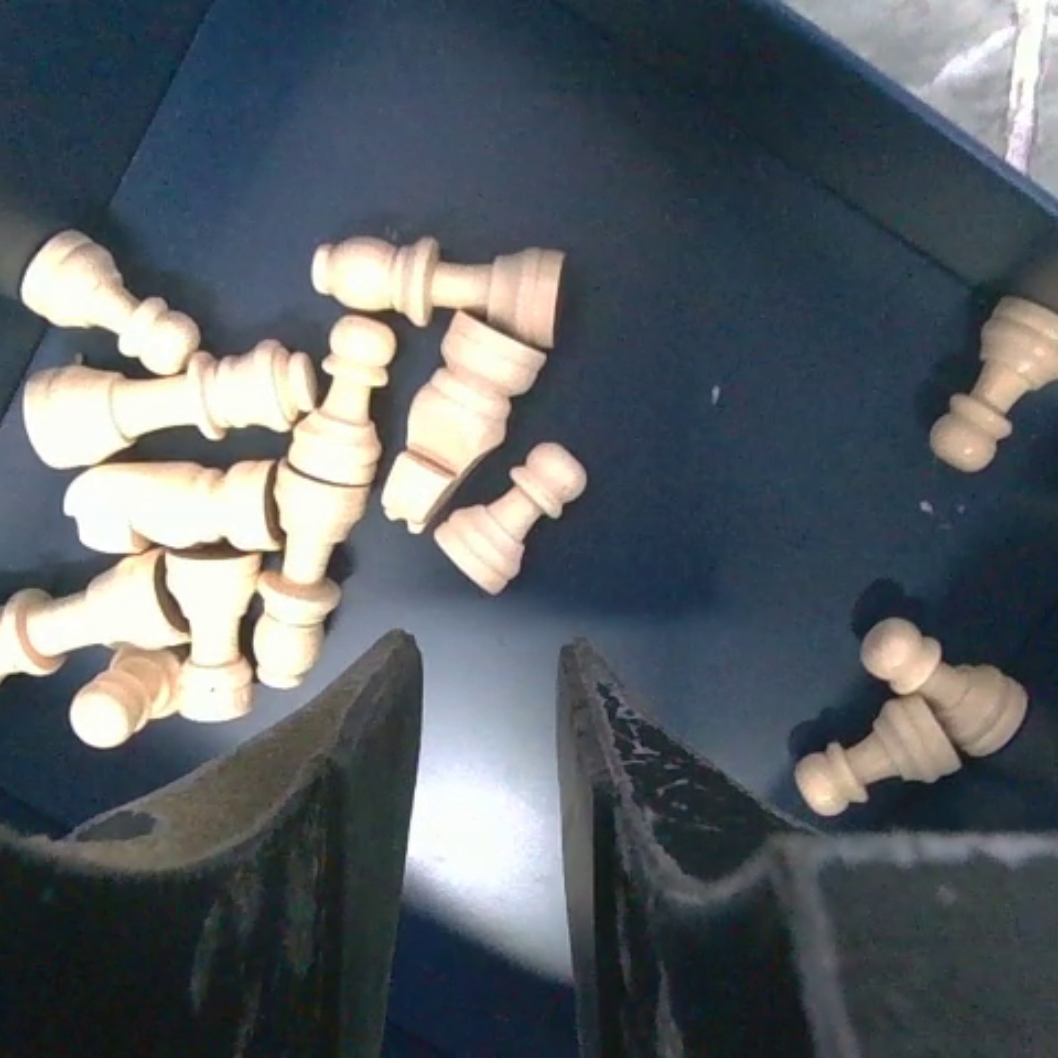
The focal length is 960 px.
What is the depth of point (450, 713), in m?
0.187
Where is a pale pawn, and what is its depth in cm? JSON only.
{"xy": [909, 750], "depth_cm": 16.8}
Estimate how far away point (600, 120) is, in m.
0.162
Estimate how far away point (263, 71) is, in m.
0.163
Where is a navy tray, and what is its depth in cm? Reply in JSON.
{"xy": [799, 236], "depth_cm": 16.4}
